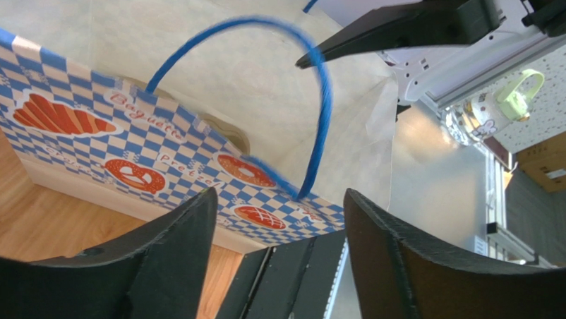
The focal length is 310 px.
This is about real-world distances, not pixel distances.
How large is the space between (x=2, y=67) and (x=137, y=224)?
10.52 inches

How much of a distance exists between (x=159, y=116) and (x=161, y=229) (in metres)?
0.107

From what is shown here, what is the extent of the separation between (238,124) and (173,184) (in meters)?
0.184

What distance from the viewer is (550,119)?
2.153 metres

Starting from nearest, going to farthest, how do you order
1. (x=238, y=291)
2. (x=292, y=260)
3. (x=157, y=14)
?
(x=157, y=14)
(x=238, y=291)
(x=292, y=260)

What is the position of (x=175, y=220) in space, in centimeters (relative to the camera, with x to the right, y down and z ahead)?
(-3.5, 2.0, 10.0)

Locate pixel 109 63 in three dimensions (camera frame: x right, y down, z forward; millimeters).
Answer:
(-210, -117, 365)

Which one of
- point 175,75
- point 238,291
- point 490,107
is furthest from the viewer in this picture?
point 490,107

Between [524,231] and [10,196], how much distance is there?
2994 millimetres

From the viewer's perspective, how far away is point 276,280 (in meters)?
0.452

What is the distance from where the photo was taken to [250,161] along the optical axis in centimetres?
19.5

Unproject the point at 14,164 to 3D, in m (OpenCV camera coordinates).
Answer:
(-0.314, 0.005, 0.352)

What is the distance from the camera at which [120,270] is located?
0.060 metres

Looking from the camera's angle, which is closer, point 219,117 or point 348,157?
point 348,157

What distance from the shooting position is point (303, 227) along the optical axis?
270 mm

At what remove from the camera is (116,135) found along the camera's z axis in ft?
0.696

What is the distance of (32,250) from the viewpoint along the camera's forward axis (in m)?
0.332

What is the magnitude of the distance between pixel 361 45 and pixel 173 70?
0.839ft

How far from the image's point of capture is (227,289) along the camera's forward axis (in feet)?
1.370

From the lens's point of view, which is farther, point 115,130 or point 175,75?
point 175,75

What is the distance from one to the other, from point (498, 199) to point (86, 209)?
0.961 m

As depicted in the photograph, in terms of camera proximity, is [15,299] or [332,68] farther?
[332,68]

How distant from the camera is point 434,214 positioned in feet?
2.230
